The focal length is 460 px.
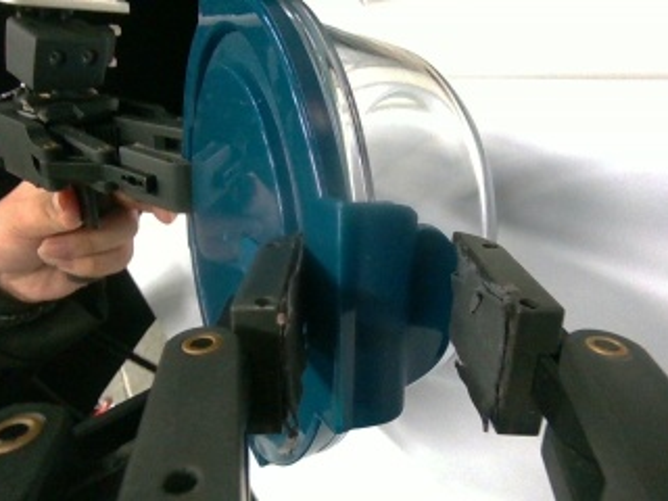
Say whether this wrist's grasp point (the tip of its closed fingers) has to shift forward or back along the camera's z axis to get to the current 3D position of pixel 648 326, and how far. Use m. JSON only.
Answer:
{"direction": "forward", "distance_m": 0.051}

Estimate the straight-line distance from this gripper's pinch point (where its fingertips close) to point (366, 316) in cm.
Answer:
2.7

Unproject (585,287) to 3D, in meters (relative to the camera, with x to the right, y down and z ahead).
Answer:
(0.102, 0.015, 0.184)

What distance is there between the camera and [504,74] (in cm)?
25.9

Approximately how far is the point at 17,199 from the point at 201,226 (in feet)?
0.439

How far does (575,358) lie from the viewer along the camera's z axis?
0.065 metres

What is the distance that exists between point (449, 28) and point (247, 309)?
30.7 cm

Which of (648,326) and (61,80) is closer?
(648,326)

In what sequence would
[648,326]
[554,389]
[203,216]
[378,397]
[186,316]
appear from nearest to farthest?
[554,389], [378,397], [648,326], [203,216], [186,316]

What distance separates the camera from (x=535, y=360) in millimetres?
71

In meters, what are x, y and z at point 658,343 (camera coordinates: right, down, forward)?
(0.114, 0.033, 0.159)

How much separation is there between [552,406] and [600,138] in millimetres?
188

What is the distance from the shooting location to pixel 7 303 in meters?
0.312

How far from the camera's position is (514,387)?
7.2 cm

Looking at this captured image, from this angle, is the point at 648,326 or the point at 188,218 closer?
the point at 648,326

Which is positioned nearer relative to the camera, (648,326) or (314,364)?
(314,364)

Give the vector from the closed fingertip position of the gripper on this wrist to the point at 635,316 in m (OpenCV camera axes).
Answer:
(0.103, 0.018, 0.055)

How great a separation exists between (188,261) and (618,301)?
351mm

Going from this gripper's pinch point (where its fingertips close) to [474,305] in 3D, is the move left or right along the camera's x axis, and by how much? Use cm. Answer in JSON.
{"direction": "right", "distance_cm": 1.8}

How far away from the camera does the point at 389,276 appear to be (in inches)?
3.42

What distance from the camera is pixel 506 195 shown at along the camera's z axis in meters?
0.231

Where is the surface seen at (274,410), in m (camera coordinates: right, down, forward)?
(-0.009, 0.023, 0.066)

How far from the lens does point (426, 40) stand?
1.057 ft

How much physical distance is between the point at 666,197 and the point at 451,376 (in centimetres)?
11.4

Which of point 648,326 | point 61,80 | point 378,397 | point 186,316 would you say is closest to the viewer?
point 378,397

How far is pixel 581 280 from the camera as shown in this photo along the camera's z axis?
0.611 feet

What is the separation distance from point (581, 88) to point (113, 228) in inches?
10.68
